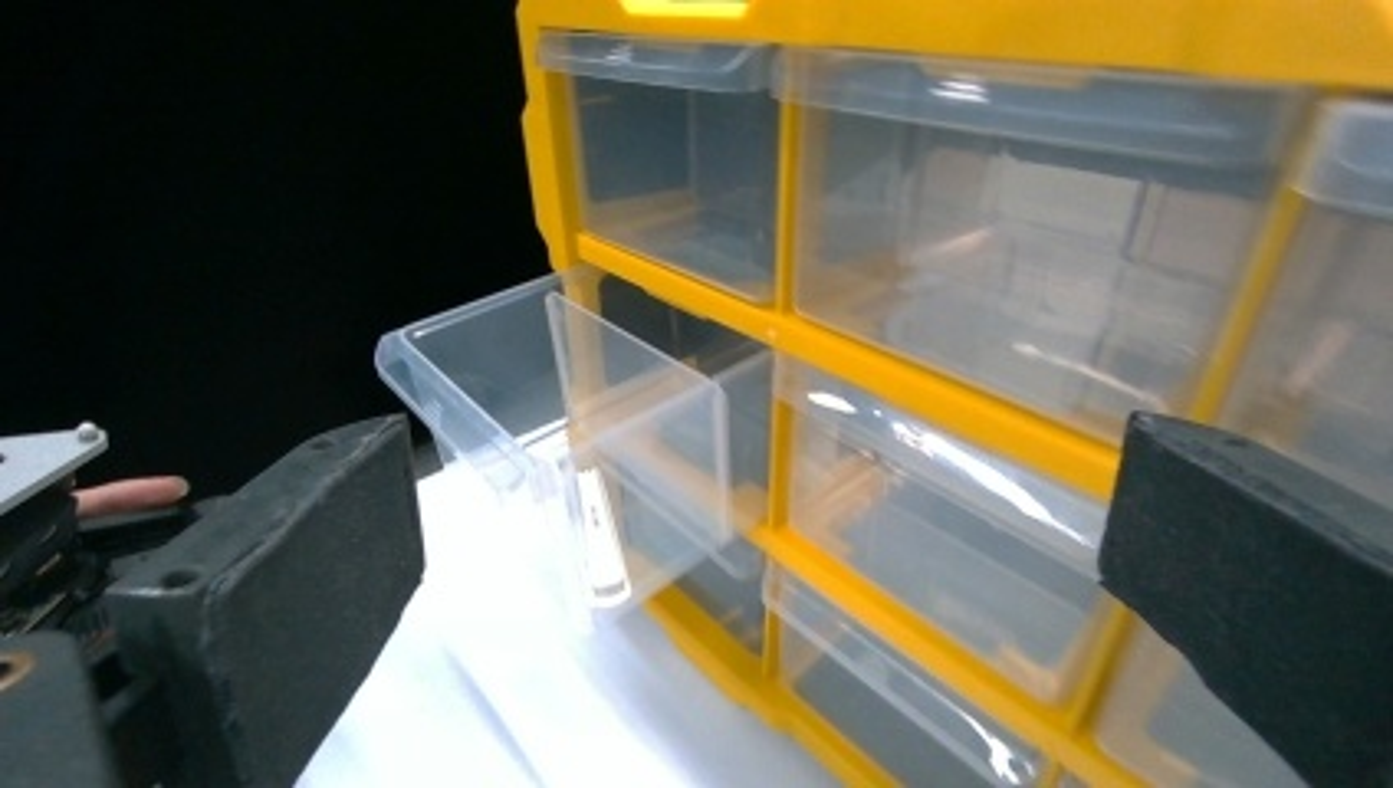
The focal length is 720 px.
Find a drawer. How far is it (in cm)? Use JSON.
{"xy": [954, 530], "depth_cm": 22.1}
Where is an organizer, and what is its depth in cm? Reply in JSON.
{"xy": [941, 228], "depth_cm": 19.0}
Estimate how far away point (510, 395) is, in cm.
32.7
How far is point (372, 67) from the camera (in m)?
0.68
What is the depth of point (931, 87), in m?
0.17
